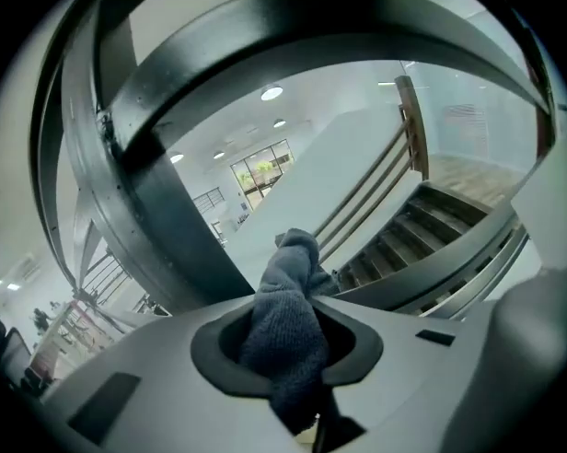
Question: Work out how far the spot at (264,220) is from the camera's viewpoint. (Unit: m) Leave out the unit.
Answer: 1.67

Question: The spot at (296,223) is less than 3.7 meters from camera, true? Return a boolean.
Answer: True

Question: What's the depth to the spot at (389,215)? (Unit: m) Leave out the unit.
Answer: 1.49

